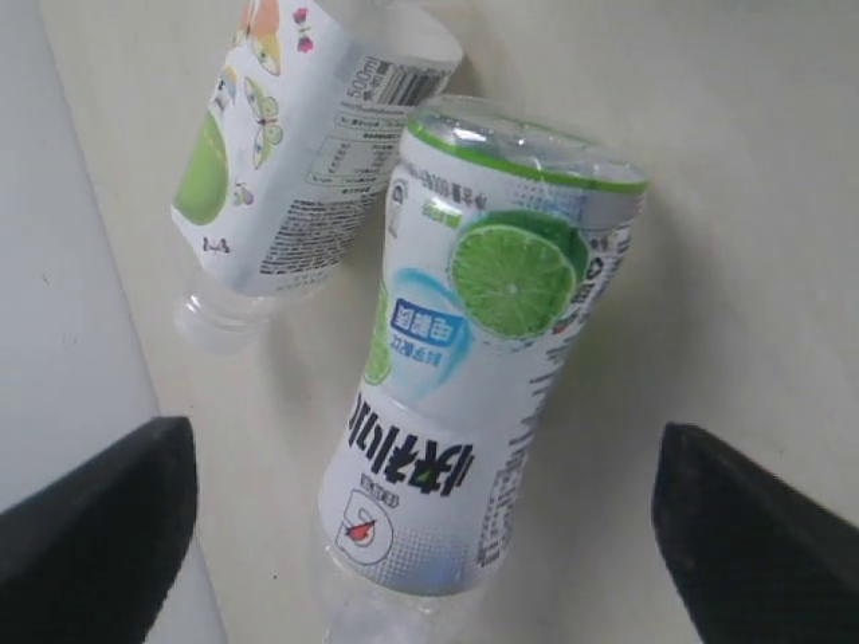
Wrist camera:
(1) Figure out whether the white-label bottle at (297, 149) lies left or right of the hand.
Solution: Left.
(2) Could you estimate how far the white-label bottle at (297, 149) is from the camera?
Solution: 0.214 m.
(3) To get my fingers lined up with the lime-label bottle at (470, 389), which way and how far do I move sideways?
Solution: 0.010 m to the right.
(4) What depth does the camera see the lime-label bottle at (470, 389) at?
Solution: 0.181 m.
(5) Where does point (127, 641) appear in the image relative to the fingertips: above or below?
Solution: Below.
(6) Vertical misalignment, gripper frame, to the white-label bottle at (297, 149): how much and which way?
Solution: 0.040 m up.
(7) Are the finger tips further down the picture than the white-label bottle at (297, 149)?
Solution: Yes.
